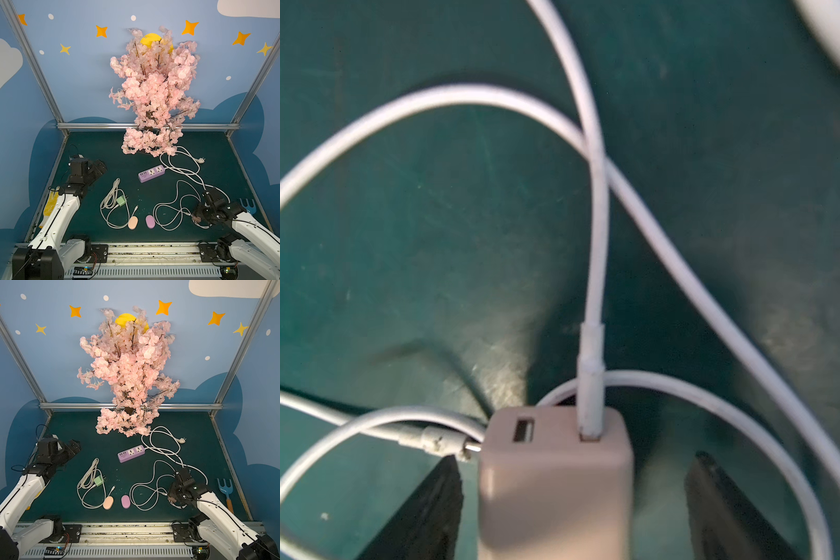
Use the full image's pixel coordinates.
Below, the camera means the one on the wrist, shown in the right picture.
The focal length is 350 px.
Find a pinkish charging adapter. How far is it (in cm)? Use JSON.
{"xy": [555, 500], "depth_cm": 8.4}
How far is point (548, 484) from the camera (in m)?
0.084
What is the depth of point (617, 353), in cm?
11.0
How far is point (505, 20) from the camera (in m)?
0.100
